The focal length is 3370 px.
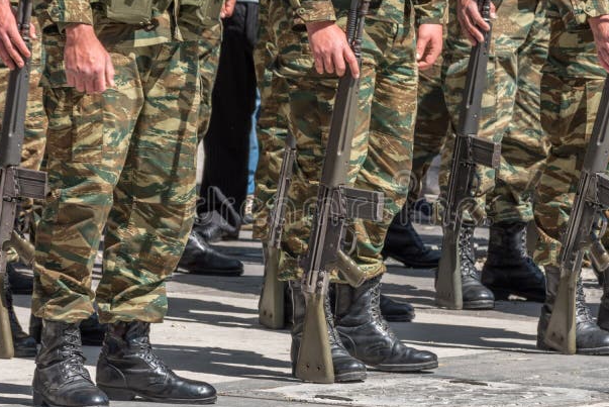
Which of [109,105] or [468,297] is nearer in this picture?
[109,105]

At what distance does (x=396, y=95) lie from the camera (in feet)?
35.6

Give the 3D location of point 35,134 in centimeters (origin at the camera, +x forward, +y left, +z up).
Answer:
(1215, 97, 25)

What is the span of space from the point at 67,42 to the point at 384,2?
74.1 inches

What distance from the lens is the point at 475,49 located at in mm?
14304

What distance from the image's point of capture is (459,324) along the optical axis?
1340cm

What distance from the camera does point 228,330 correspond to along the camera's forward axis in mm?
12802

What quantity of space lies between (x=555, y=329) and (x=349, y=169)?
1.78 m

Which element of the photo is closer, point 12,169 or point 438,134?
point 12,169

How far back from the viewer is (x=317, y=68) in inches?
403

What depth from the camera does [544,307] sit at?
1233 cm

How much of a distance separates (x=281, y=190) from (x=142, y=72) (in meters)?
3.67

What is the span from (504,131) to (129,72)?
549 cm

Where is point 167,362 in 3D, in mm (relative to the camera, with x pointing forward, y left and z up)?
(11186, 456, -526)

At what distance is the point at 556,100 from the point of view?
12.3 meters

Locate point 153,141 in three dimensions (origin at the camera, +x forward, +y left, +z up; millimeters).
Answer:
(9567, 430, 175)

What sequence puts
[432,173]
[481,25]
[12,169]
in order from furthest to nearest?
[432,173], [481,25], [12,169]

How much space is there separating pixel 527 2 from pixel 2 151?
13.9 ft

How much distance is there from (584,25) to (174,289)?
11.2 feet

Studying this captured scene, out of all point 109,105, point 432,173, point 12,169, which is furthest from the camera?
point 432,173

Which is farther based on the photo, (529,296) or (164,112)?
(529,296)

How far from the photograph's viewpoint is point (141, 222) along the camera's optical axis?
9.67 m

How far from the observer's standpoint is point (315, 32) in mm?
10163
